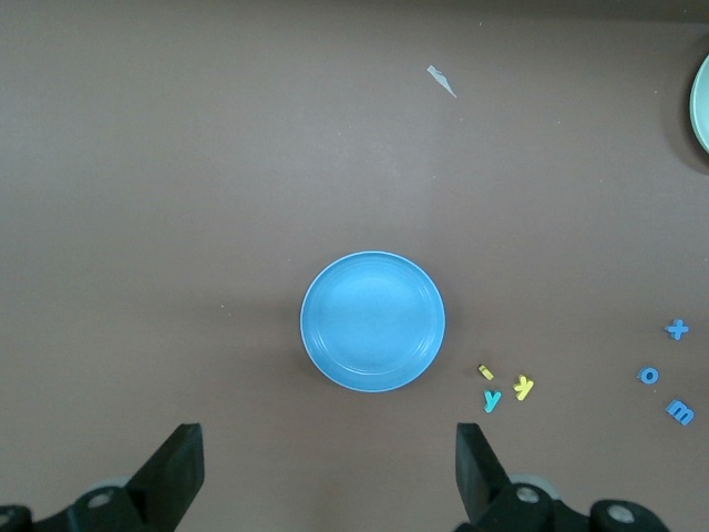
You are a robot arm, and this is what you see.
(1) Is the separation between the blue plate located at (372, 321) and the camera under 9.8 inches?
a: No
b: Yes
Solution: a: No
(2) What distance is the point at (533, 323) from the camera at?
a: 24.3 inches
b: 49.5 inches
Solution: a: 24.3 inches
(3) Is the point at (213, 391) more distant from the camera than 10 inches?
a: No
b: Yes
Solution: b: Yes
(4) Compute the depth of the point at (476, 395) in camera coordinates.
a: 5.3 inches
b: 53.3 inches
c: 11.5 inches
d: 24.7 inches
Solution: d: 24.7 inches
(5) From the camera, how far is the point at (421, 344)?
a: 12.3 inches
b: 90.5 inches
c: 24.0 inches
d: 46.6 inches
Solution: c: 24.0 inches
